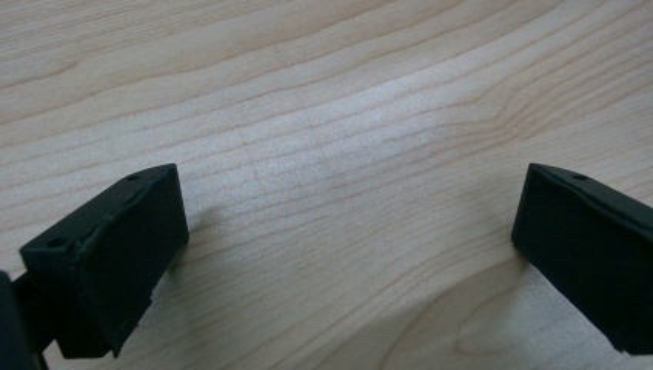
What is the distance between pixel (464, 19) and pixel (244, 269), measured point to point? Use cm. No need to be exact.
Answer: 12 centimeters.
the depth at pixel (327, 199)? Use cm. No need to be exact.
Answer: 10 centimeters.
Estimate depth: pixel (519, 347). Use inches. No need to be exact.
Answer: 3 inches.
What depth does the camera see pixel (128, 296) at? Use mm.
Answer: 63 millimeters.
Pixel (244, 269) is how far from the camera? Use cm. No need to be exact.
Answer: 9 centimeters.
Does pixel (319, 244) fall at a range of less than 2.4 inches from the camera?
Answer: No.
